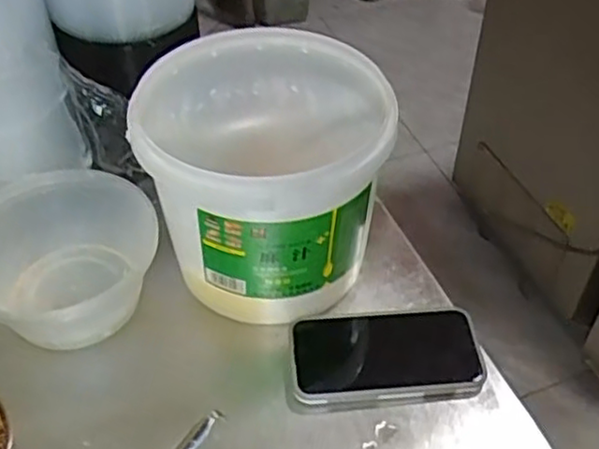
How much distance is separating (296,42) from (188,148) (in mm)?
142

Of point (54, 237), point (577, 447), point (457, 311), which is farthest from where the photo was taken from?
point (577, 447)

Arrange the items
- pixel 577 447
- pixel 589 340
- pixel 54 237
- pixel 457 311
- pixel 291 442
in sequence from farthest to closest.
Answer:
pixel 589 340 → pixel 577 447 → pixel 54 237 → pixel 457 311 → pixel 291 442

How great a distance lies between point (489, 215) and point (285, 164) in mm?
1183

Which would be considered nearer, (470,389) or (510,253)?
(470,389)

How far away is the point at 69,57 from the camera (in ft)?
2.403

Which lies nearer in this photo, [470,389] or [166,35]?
[470,389]

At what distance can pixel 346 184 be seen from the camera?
1.743 ft

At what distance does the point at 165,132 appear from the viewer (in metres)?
0.642

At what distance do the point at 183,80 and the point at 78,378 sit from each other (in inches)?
11.19

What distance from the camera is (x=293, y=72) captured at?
0.686m

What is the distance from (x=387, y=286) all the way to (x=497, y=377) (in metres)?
0.138

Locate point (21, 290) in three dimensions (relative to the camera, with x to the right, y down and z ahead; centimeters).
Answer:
(-25.7, 6.1, 65.5)

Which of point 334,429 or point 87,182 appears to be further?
point 87,182

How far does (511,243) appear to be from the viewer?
1.715 m

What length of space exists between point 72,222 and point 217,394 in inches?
9.09

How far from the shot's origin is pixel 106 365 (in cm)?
62.4

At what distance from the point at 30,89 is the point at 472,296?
1.245m

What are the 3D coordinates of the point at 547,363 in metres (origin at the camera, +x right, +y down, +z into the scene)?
(0.567, 0.317, 1.570)

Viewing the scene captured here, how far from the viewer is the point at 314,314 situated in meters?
0.635

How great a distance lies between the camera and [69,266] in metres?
0.688

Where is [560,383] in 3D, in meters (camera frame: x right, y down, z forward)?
(0.580, 0.355, 1.531)

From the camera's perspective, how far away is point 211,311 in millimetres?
657
